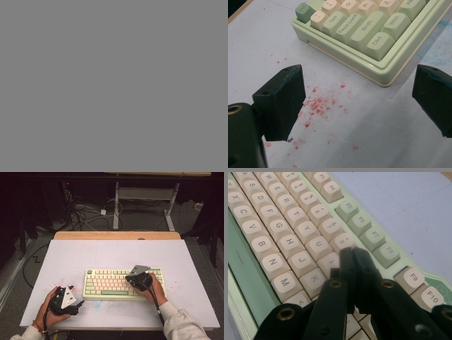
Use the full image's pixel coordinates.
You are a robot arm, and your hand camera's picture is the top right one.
> Compared to 2 in, is the Ctrl key seen at (379, 45) wider? True or false?
false
> Tell me the distance from the camera to the Ctrl key seen at (379, 45).
4.7 in
